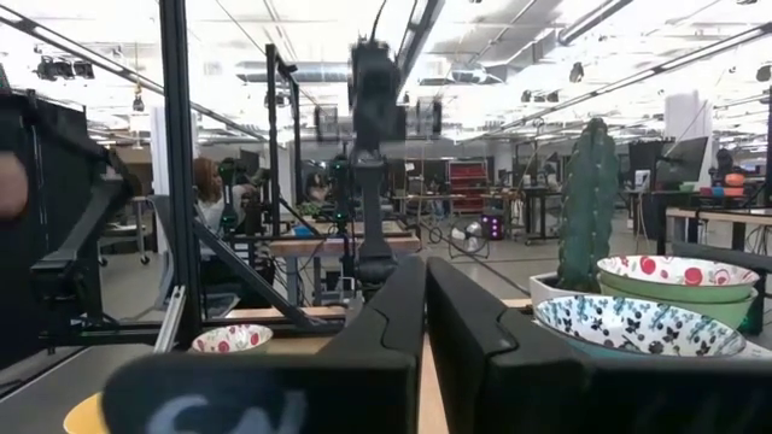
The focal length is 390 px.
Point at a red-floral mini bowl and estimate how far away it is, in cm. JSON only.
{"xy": [239, 338], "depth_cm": 72.4}
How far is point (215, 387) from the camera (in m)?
0.035
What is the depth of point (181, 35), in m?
0.820
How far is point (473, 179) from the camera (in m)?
4.963
